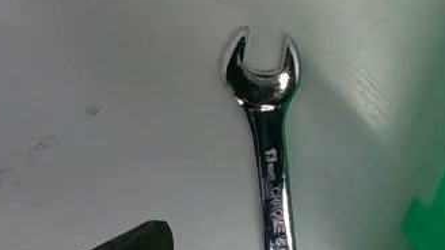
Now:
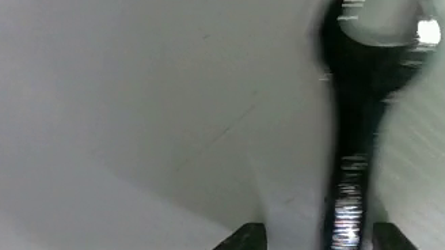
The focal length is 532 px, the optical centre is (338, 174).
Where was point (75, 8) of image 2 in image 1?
[88, 170]
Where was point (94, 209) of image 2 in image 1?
out of view
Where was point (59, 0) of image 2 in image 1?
[79, 165]
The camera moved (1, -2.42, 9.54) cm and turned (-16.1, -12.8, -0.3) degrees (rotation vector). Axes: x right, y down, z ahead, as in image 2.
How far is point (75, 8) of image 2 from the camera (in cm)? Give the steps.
Match in image 1: (88, 170)
Lens distortion: small
Without the rotation = (88, 170) rotated by (16.1, 12.8, 0.3) degrees = (215, 21)
Disparity in x = 215 - 75 = 140 px
Pixels from centre = 215 - 338 = -123 px
Depth = (focal length * move right - pixels from centre * move ahead) / disparity = (532 * 1 - (-123) * 9.54) / 140 = (532 - (-1173.42)) / 140 = 1705.42 / 140 = 12.2 cm
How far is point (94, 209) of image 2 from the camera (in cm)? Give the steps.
Match in image 1: out of view, so can't triangulate
Estimated depth ≈ 15.1 cm
